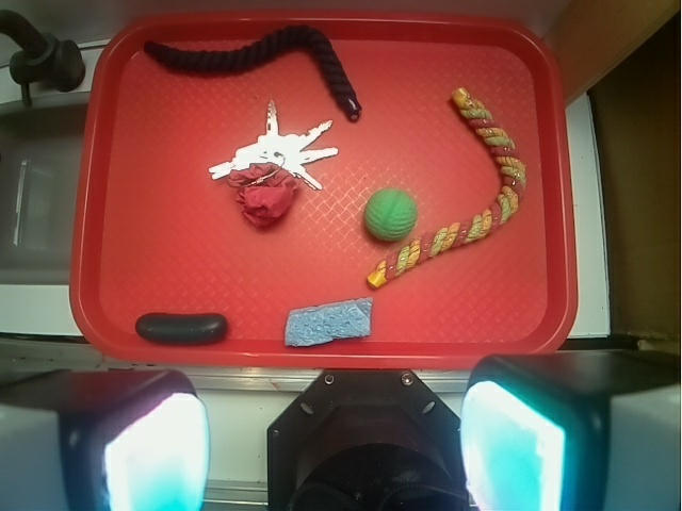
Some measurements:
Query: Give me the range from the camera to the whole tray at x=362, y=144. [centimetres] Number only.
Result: 29.8
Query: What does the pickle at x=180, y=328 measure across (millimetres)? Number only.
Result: 23
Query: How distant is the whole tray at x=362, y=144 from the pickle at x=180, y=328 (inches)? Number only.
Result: 8.3
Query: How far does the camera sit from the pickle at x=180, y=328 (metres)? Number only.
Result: 0.264
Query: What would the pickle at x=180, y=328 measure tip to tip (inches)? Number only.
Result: 2.8
